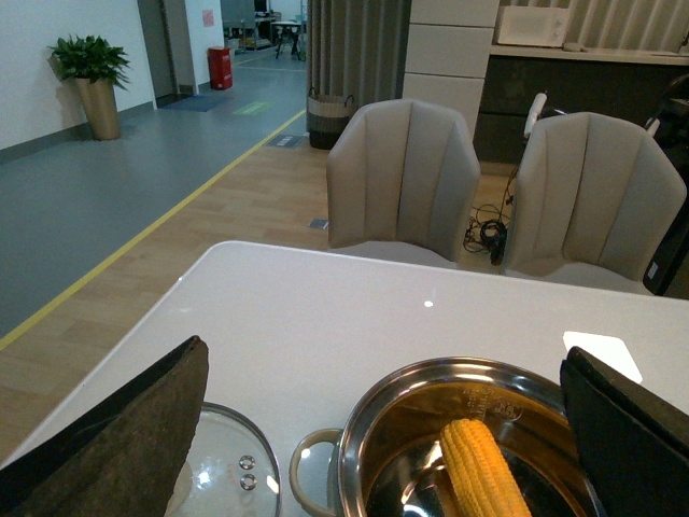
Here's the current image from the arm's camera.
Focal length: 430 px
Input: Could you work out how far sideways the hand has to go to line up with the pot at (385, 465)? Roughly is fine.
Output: 30 mm right, roughly.
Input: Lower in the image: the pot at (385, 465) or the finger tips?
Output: The pot at (385, 465) is lower in the image.
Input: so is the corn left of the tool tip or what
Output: no
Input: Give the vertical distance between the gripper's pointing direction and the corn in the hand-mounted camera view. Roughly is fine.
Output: Move 261 mm down.
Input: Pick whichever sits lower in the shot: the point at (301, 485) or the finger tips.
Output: In the shot, the point at (301, 485) appears lower than the finger tips.
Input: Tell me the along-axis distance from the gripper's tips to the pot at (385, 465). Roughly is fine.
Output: That'd be 165 mm.
